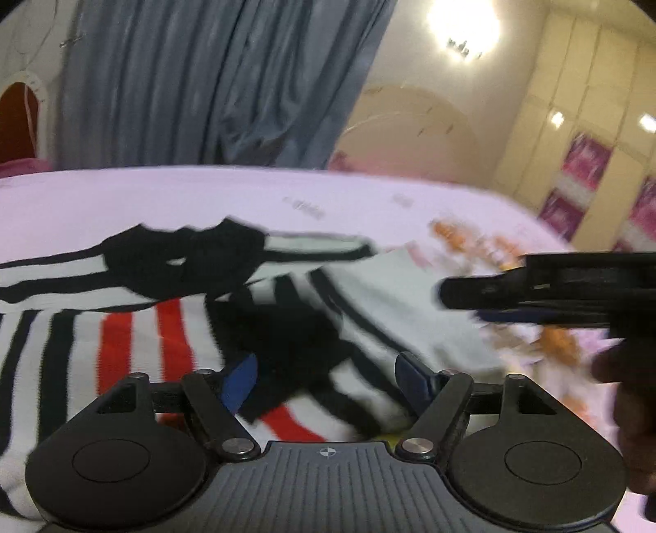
What depth would a depth sensor at the camera report for the point at column 510, row 189? -> It's roughly 92.7 inches from the lens.
I want to know how far the point at column 309, row 272 is from the camera. -> Its depth is about 10.0 inches.
Please report the distance between the lens and the point at column 285, row 423. -> Close to 5.9 inches.
Which has the larger distance to the camera, the point at column 163, row 147 or the point at column 421, row 172? -> I think the point at column 421, row 172.
What distance separates the point at column 320, row 392 from the camera? -> Roughly 6.7 inches.
In the actual world, the point at column 527, row 337 is how far from the point at column 309, row 272? -> Around 10.2 inches.
Next, the distance between the point at column 320, row 392 and the point at column 421, row 172. -> Approximately 84.6 inches.
